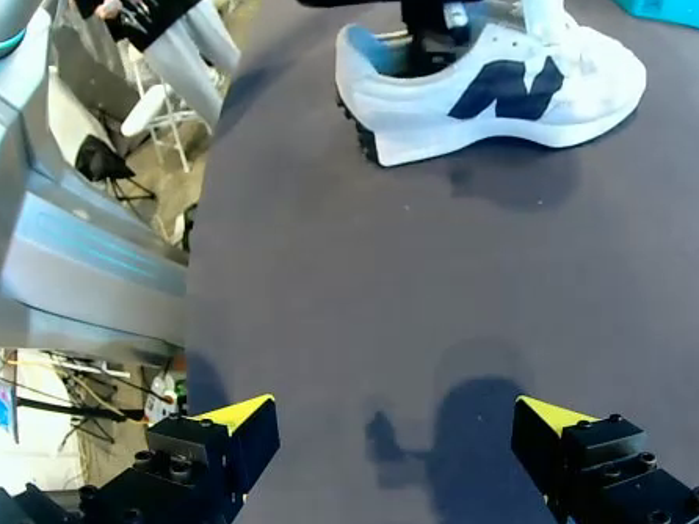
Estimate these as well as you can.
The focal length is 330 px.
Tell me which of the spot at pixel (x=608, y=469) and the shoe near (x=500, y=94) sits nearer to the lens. the spot at pixel (x=608, y=469)
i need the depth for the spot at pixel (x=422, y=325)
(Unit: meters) 0.234 meters
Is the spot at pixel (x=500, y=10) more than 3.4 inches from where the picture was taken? yes
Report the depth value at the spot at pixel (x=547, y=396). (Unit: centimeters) 18.3 centimeters
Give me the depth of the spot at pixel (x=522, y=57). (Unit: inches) 7.0 inches
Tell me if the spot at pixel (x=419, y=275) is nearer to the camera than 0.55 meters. yes
